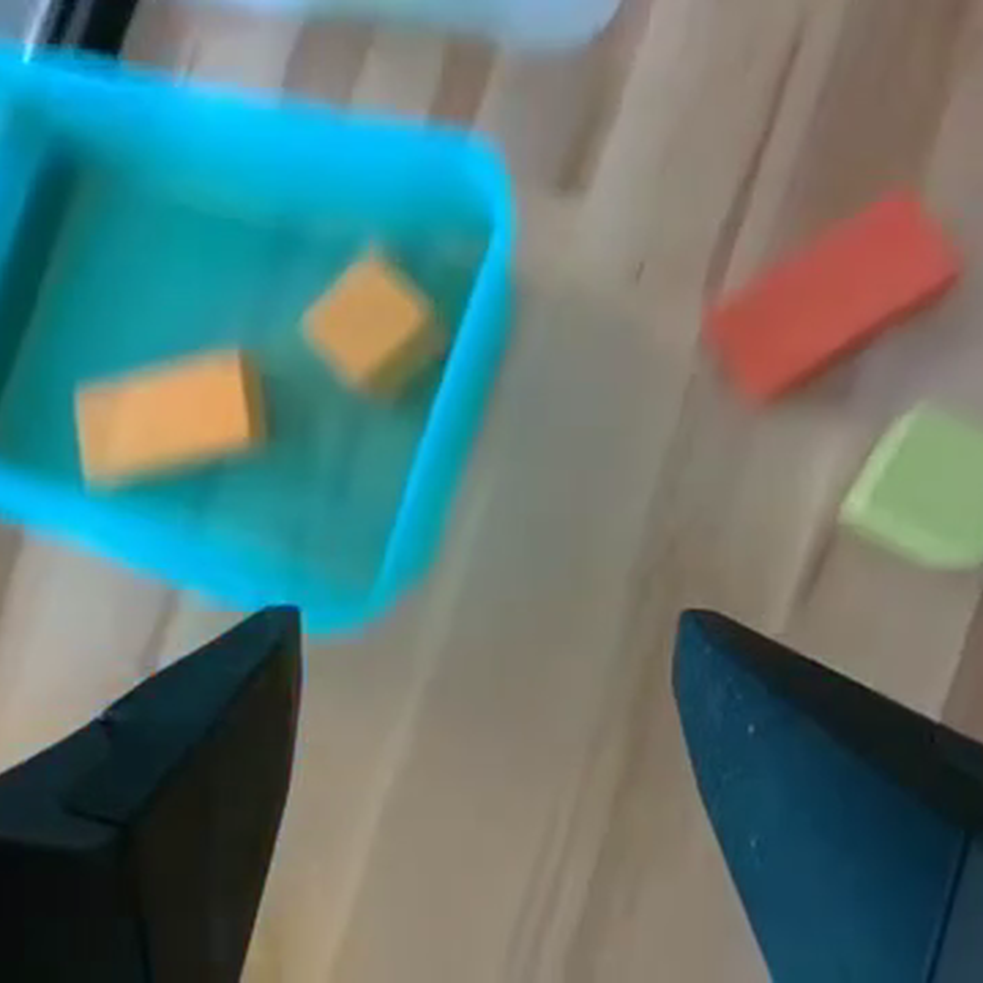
[request] how far in front of the tool tip is the teal bin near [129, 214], along the approach
Give it in cm. Roughly is fine.
[reply] about 23 centimetres
[request] What horizontal-and-vertical displacement aligns the gripper with the teal bin in cm? Roughly is fine.
[reply] 12 centimetres to the left, 4 centimetres up
[request] Does the light green cube sit on the left-hand side of the gripper in this picture? Return a boolean.
[reply] false
[request] Quick check: fingertips to the light green cube, along the approach axis, how far in cm? Roughly is fine.
[reply] about 10 centimetres
